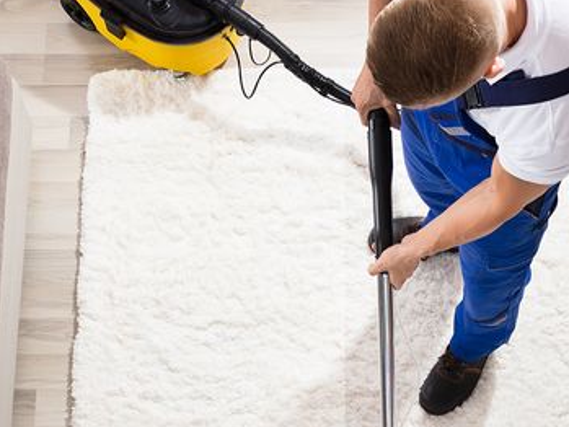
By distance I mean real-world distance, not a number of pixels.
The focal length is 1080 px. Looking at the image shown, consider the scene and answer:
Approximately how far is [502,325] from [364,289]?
0.46m

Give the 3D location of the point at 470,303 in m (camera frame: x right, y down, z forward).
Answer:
(0.38, 0.18, 2.18)

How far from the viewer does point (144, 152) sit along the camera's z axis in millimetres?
2755

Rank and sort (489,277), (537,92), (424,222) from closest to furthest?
(537,92)
(489,277)
(424,222)

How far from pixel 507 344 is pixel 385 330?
64cm

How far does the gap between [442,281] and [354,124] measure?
1.50ft

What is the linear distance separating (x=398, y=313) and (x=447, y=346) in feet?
0.52

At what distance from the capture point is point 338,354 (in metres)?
2.60

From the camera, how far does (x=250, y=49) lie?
9.30 ft

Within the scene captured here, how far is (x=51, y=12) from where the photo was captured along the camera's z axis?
2908 mm

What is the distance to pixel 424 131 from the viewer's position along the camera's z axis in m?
1.91

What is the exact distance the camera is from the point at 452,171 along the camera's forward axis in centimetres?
192

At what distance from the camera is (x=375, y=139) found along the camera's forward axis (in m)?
2.00

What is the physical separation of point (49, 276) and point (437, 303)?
0.97m

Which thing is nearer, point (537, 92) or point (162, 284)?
point (537, 92)

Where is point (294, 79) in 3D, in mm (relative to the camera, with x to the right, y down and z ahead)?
(26, -350, 2808)

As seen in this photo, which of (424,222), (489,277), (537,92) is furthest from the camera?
(424,222)

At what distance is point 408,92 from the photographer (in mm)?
1379

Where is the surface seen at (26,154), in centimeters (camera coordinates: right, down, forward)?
(-64, -15, 271)

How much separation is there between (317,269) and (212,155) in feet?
1.31

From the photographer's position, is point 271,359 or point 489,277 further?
point 271,359

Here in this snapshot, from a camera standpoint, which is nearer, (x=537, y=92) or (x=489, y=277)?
(x=537, y=92)

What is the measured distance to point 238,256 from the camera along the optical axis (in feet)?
8.79
